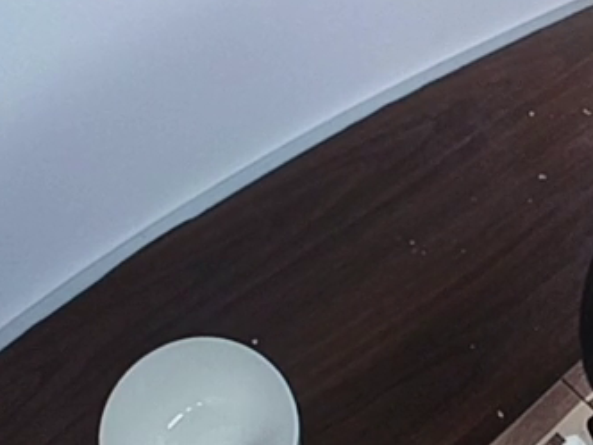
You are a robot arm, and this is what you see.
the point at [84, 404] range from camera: 16.2 inches
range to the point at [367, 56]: 22.2 inches
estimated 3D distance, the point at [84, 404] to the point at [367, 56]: 15.6 inches
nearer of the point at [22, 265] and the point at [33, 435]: the point at [33, 435]
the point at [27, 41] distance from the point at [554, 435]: 16.6 inches
